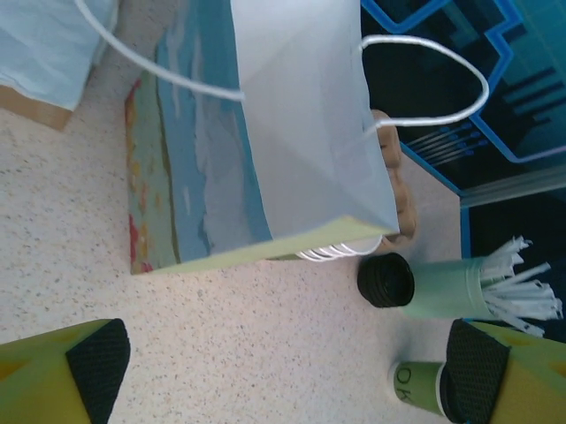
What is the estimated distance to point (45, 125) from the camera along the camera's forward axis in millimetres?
354

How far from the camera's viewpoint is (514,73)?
1.950ft

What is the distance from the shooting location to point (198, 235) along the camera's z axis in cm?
23.8

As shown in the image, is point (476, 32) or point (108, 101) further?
point (476, 32)

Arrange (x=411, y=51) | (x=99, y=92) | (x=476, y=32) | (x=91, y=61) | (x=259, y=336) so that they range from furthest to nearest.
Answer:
(x=411, y=51)
(x=476, y=32)
(x=259, y=336)
(x=99, y=92)
(x=91, y=61)

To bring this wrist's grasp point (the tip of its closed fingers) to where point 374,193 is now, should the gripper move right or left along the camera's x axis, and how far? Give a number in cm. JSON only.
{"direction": "right", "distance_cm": 6.0}

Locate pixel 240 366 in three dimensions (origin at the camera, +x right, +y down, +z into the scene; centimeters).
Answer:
(-5.4, 19.4, 42.9)

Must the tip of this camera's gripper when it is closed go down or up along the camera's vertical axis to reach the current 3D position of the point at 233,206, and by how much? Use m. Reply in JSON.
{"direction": "up", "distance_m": 0.037}

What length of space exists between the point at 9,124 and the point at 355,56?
334 mm

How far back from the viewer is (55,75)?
0.311 metres

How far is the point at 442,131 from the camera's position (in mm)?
754

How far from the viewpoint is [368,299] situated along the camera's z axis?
577 millimetres

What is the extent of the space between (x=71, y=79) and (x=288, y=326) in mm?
392

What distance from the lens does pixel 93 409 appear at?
0.079 metres

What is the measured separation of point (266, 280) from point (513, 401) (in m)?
0.424

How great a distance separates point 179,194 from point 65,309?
0.183 m

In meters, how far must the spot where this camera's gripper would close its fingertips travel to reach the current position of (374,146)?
0.174

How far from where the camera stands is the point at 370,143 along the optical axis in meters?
0.234

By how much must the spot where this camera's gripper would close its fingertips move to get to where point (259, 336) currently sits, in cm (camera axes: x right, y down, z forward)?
(-3.2, 13.2, 36.3)

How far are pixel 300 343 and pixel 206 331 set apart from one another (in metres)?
0.149

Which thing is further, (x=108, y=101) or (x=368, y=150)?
(x=108, y=101)

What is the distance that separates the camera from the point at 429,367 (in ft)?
1.773

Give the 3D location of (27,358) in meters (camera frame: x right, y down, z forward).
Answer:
(-0.053, 0.030, 0.070)

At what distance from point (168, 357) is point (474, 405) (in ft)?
1.194

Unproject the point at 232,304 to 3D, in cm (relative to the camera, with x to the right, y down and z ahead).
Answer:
(-6.5, 11.9, 44.2)

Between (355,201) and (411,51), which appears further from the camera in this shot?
(411,51)

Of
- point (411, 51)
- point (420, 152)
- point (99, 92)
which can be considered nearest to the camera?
point (99, 92)
